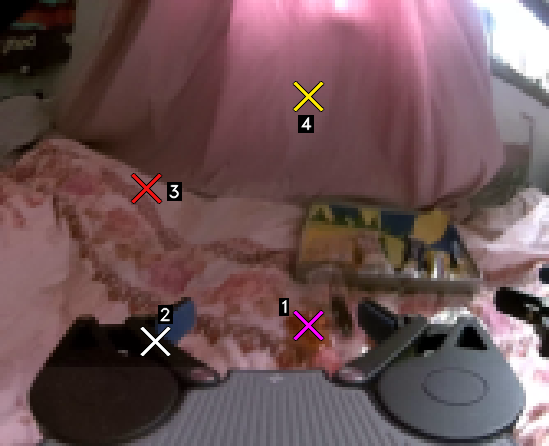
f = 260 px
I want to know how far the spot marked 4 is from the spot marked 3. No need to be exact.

It's about 487 millimeters.

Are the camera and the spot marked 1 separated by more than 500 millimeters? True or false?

false

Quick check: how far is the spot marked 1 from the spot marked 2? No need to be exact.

Around 263 millimeters, point to point.

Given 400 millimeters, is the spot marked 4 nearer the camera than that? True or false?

false

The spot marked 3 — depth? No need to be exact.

Maybe 488 millimeters.

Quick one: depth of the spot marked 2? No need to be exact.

75 millimeters, roughly.

